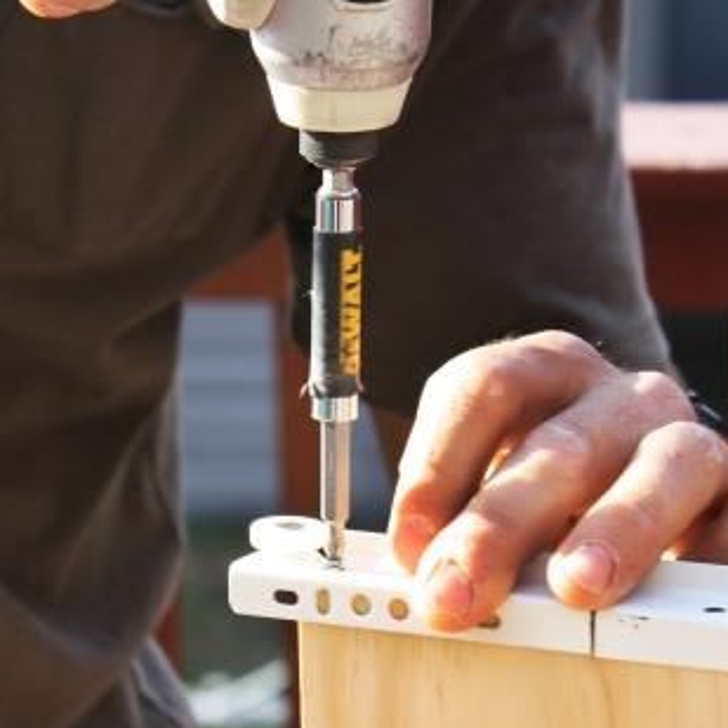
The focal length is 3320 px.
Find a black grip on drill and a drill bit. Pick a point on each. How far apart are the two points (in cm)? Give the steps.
Black grip on drill: pixel (338, 314), depth ≈ 103.8 cm
Drill bit: pixel (338, 347), depth ≈ 103.7 cm
Difference across the image ≈ 1.0 cm
Depth difference = 103.8 - 103.7 = 0.1 cm
Straight-line distance = √(difference across the image² + depth difference²) = √(1.0² + 0.1²) = 1.0 cm
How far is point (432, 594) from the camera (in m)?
1.02
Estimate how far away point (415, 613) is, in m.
1.03
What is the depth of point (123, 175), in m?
1.28
